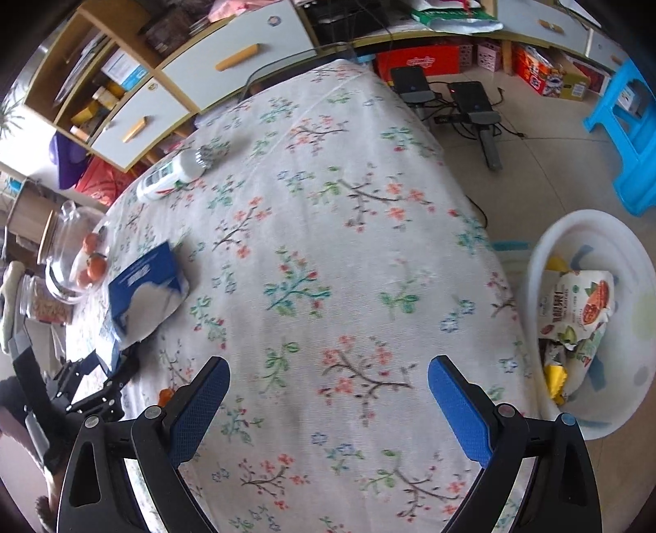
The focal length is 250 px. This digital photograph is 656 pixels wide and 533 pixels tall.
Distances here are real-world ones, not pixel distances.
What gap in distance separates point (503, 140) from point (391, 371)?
2.210 ft

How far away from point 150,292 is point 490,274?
271mm

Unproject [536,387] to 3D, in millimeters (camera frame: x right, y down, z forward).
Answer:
(132, 63, 112)

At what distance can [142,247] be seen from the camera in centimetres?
24.8

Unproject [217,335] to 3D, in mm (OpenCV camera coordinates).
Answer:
(-88, 37, 182)

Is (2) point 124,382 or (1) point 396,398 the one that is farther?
(2) point 124,382

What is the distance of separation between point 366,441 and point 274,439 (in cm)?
6.4

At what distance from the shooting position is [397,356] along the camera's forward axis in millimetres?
139

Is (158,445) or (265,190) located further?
(265,190)

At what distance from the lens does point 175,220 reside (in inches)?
9.20

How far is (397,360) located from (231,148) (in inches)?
10.23

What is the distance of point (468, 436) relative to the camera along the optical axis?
67mm

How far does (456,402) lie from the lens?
7.9 cm

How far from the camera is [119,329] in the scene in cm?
18.3

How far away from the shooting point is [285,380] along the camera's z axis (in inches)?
6.18

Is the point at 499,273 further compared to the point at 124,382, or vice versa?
the point at 124,382

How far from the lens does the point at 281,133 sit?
0.210m

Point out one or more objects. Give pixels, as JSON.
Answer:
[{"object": "white bin", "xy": [591, 320]}]
